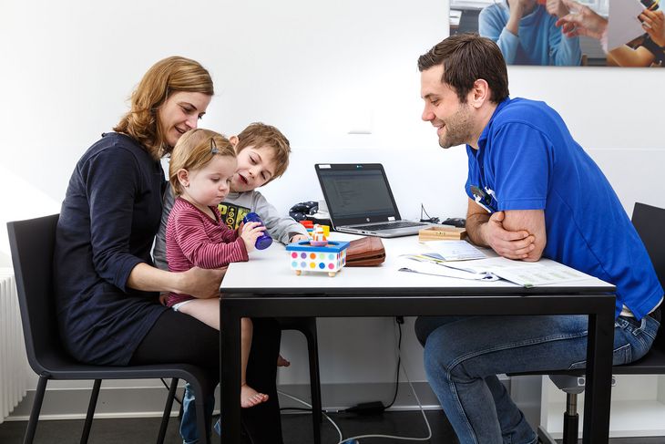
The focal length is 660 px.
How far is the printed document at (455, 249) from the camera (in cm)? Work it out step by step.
Opposite edges: (426, 253), (483, 252)
True span ≈ 15.5 cm
Span in the image = √((483 - 426)² + (253 - 252)²) = 57 px
Distance = focal length × true span / span in the image = 660 × 15.5 / 57 = 179.5 cm
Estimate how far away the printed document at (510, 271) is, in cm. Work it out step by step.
Opposite edges: (447, 265), (584, 273)
True span ≈ 31.3 cm
Span in the image = √((584 - 447)² + (273 - 265)²) = 137 px
Distance = focal length × true span / span in the image = 660 × 31.3 / 137 = 150.8 cm
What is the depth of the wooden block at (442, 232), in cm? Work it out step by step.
Opposite edges: (418, 233), (466, 232)
True span ≈ 15.6 cm
Span in the image = √((466 - 418)² + (233 - 232)²) = 48 px
Distance = focal length × true span / span in the image = 660 × 15.6 / 48 = 214.5 cm
